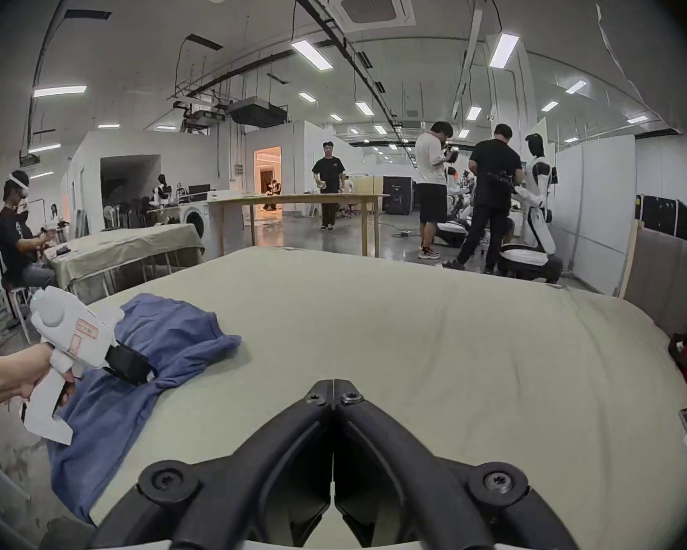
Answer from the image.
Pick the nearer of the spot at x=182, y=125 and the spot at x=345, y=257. The spot at x=345, y=257
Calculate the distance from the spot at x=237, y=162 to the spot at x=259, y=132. Around 123 centimeters
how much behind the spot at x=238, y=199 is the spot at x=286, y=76 Around 362 centimeters
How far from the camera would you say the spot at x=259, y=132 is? Around 666 centimeters
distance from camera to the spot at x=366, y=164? Around 741 centimeters
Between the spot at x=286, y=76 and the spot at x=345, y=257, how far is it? Around 785 centimeters
